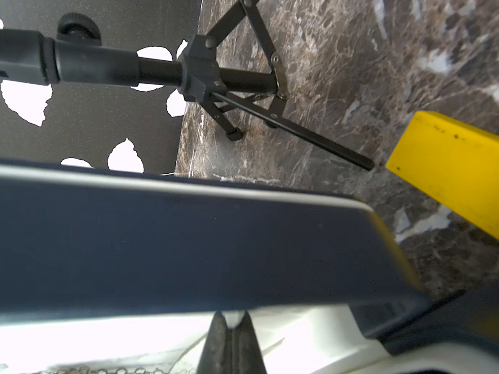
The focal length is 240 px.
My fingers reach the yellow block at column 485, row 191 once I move ten centimetres right, four centimetres up and two centimetres forward.
